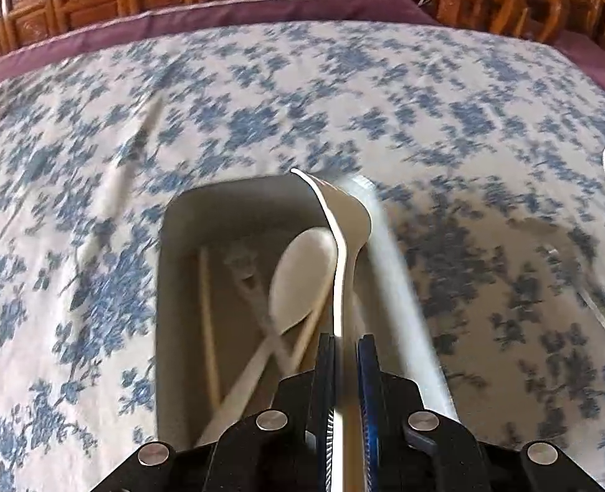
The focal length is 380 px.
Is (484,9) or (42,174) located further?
(484,9)

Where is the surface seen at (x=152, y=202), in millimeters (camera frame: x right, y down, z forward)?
(-119, -34, 287)

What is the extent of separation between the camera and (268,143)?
1.085ft

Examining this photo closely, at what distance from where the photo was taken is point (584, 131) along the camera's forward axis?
377 millimetres

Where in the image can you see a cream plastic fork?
(343, 276)

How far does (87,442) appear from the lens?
0.176 m

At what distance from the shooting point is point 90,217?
279 millimetres

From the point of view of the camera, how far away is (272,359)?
207mm

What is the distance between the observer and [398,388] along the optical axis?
88 millimetres

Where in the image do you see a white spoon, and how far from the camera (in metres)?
(300, 282), 0.225 metres

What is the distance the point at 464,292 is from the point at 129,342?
0.718ft

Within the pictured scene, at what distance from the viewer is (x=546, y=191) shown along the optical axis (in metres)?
0.301

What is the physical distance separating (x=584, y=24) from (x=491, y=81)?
126.4cm

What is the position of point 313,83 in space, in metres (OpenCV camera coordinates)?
(0.009, -0.180, 0.399)

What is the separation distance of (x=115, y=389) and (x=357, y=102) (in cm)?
33.8

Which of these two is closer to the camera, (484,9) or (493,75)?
(493,75)

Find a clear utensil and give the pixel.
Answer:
(604, 320)

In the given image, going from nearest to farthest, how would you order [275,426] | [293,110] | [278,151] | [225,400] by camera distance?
1. [275,426]
2. [225,400]
3. [278,151]
4. [293,110]

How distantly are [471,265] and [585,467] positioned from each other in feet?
0.534

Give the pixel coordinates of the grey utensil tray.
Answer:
(174, 301)

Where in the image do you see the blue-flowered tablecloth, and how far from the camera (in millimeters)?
[37,201], 293 millimeters

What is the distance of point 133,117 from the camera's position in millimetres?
365
